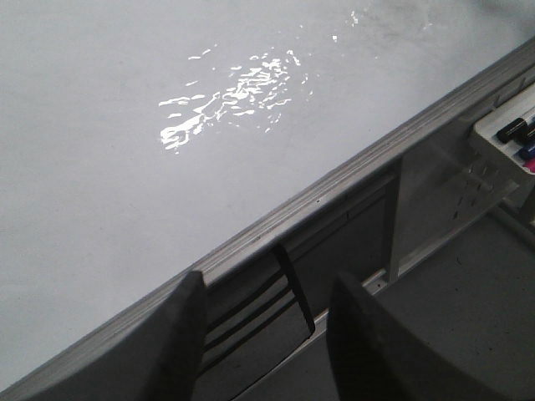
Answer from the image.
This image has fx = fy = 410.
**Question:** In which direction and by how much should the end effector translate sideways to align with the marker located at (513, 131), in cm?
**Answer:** Roughly 27.7 cm right.

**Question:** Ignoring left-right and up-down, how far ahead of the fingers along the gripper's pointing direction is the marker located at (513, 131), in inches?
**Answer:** Approx. 13.8 in.

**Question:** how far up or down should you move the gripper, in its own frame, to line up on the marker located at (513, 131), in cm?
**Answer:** Move 3.5 cm down.

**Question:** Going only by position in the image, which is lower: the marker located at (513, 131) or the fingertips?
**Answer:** In the image, the fingertips appear lower than the marker located at (513, 131).

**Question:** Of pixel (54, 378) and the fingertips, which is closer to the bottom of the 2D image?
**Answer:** Pixel (54, 378) is nearer the bottom of the 2D image than the fingertips.

